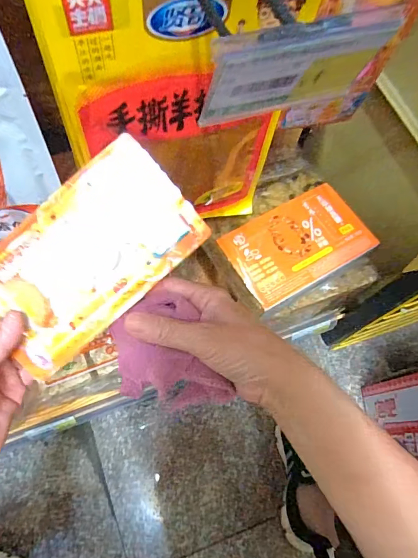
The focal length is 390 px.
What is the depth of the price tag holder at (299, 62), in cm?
16.5
